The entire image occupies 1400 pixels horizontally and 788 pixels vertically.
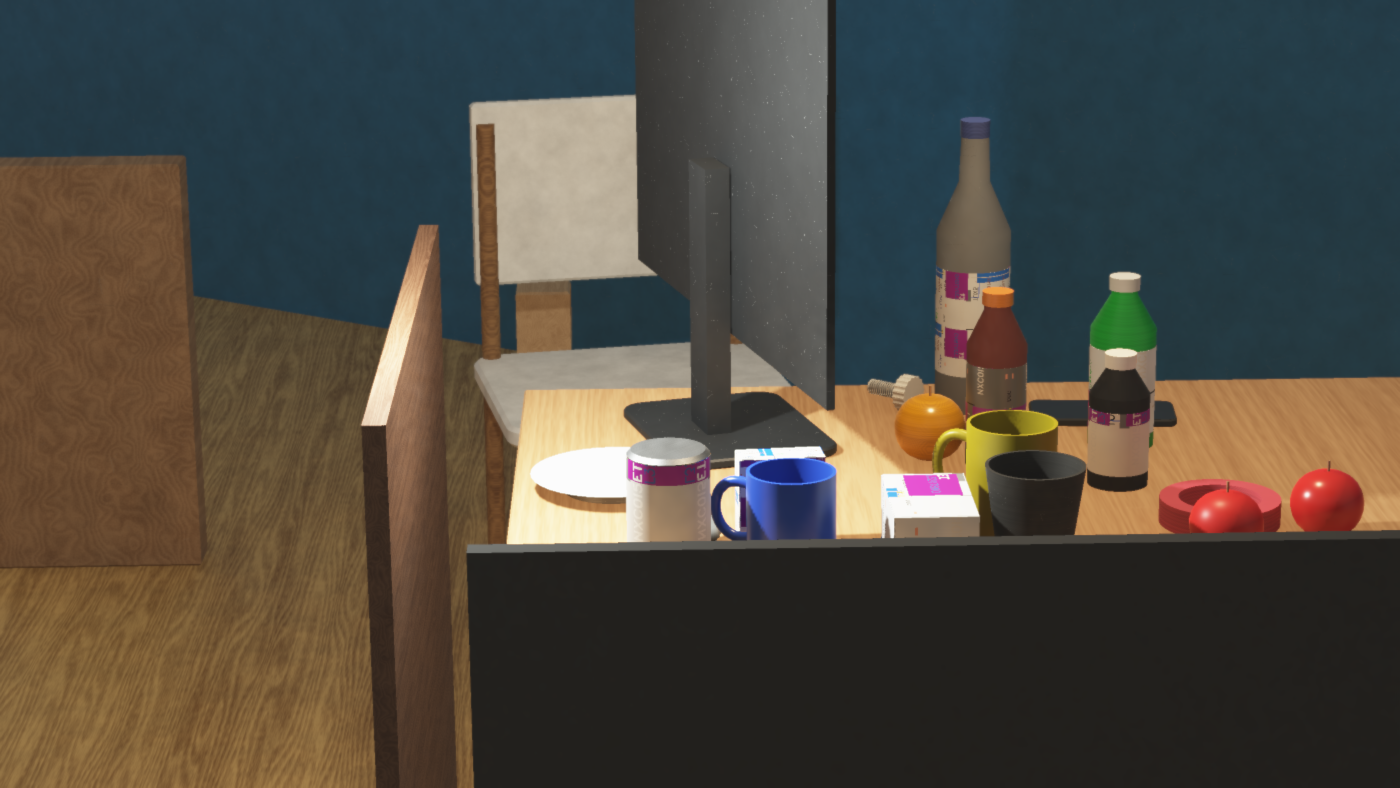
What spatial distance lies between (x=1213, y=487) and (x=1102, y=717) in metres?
0.538

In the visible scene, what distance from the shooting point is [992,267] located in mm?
3148

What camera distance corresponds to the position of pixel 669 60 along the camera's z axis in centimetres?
319.6

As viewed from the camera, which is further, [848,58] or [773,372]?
[848,58]

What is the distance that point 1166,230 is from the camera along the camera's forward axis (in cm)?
559.7

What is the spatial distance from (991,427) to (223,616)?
2.373 metres

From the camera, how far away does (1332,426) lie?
10.294 ft

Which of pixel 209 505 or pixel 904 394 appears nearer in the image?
pixel 904 394

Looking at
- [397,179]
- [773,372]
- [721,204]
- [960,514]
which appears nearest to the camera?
[960,514]

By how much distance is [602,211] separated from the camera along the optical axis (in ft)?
15.345

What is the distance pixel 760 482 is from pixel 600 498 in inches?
10.18

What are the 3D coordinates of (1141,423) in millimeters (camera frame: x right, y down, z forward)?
(417, 28, 2925)

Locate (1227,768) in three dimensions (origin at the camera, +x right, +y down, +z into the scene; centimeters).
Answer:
(41.0, 29.1, 240.8)

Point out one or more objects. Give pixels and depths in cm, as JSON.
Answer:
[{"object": "mug", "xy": [783, 500], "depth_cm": 268.6}, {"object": "bolt", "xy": [898, 389], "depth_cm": 318.4}]

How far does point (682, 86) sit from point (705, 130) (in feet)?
0.276

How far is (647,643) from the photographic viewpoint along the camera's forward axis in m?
2.369

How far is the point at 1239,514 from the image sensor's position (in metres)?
2.715

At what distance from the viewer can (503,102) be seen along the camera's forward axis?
4.606m
